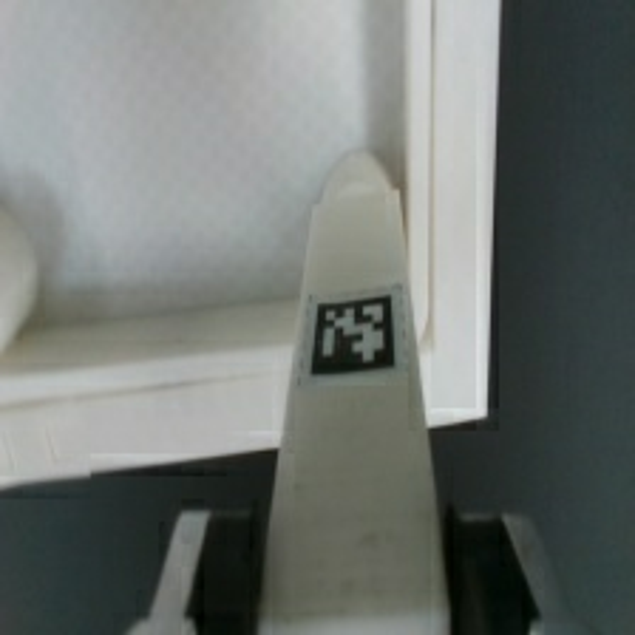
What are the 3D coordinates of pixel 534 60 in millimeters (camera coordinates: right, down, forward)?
(83, -56, 177)

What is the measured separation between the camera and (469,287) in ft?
0.565

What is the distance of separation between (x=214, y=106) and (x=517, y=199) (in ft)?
0.424

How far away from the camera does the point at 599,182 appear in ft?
0.613

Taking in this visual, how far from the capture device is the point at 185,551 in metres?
0.072

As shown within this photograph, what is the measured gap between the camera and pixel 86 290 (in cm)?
20.8

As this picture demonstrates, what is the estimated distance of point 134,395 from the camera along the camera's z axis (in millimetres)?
190

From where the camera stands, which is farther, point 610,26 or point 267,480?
point 267,480

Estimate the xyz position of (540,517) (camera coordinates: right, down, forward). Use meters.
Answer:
(0.111, 0.059, 0.229)

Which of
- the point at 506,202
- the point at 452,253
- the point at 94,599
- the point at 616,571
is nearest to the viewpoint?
the point at 452,253

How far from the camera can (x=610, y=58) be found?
0.175 meters

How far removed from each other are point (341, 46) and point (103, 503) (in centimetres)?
18.3

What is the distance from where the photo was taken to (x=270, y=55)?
0.588 feet

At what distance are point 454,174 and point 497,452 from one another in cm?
9.7

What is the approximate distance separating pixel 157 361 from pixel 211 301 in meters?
0.029

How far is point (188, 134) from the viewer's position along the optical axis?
18.9cm

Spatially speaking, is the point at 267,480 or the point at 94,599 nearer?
the point at 267,480

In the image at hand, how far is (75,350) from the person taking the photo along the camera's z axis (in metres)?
0.199

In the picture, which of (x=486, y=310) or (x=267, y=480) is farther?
(x=267, y=480)

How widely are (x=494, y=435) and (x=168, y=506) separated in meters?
0.169

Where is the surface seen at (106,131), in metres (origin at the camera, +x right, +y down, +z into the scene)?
(-0.091, -0.043, 0.190)

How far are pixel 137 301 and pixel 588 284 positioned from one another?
203 millimetres

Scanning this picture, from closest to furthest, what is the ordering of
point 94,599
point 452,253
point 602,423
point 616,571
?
point 452,253 → point 602,423 → point 616,571 → point 94,599
